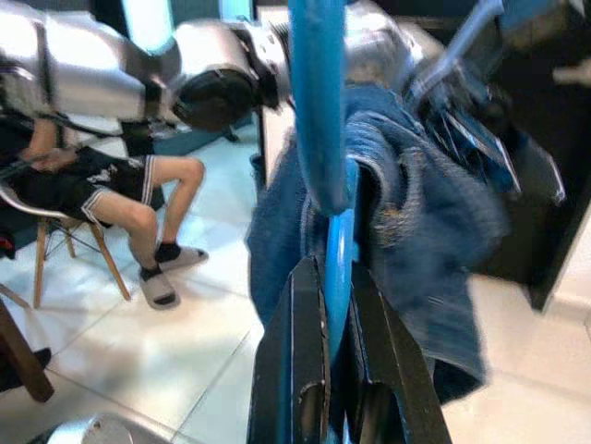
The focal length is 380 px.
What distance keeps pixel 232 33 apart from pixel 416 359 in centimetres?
29.5

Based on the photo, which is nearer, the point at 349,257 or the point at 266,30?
the point at 349,257

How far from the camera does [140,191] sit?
125.3 centimetres

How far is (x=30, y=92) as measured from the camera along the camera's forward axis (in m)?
0.259

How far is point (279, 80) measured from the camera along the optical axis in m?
0.312

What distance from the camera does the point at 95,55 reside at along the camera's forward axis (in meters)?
0.266

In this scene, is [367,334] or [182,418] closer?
[367,334]

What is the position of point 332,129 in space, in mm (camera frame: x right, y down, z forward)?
(7, -15, 64)

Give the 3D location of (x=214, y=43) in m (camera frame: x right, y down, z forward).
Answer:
(-0.062, -0.134, 0.288)

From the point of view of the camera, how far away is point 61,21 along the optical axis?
0.260 metres

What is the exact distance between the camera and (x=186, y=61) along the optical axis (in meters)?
0.286

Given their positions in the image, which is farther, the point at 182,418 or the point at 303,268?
the point at 182,418

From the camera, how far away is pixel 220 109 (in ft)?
1.006

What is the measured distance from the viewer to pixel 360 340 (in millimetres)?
72

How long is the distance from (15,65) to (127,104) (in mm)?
70

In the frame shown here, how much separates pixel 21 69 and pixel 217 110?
0.435ft

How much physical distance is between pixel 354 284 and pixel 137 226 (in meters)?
1.140
